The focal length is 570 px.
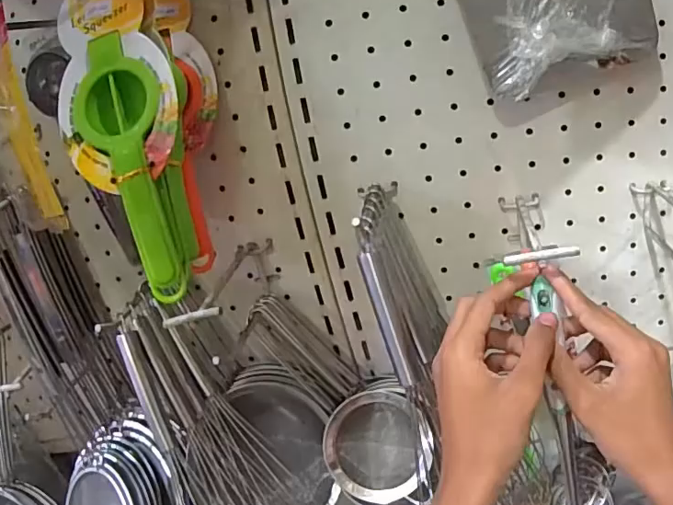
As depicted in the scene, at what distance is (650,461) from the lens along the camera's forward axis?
288mm

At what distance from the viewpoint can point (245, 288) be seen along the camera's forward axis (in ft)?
1.825

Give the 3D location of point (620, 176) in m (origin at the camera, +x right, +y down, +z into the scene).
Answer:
(0.245, -0.075, 0.455)

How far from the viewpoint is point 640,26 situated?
0.372m

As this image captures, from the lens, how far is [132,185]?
384 millimetres

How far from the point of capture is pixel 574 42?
37.4 cm

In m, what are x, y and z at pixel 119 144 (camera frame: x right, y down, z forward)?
(-0.158, -0.079, 0.378)

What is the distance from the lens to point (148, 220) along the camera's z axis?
39.0 centimetres

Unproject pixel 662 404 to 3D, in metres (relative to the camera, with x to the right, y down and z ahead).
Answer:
(0.203, 0.094, 0.303)

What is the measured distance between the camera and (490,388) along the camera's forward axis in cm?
32.4

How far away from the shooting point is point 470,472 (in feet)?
1.014

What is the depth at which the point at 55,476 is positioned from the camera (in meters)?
0.691
